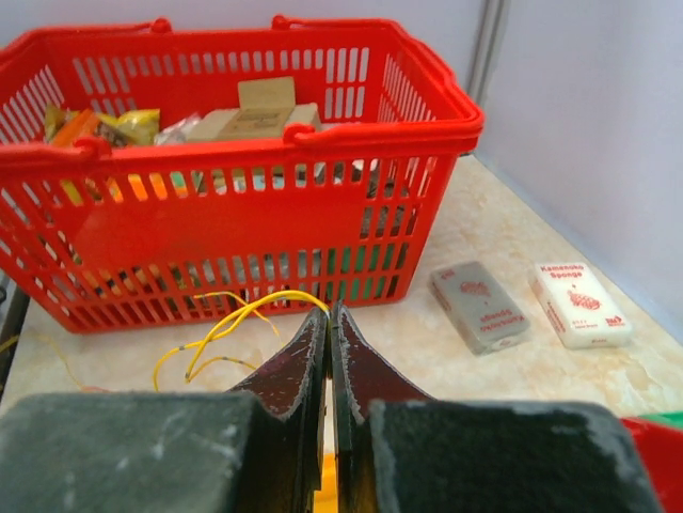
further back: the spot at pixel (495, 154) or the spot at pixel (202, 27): The spot at pixel (495, 154)
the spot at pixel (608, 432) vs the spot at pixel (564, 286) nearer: The spot at pixel (608, 432)
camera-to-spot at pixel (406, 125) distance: 31.2 cm
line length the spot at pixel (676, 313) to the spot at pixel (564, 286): 13.0 cm
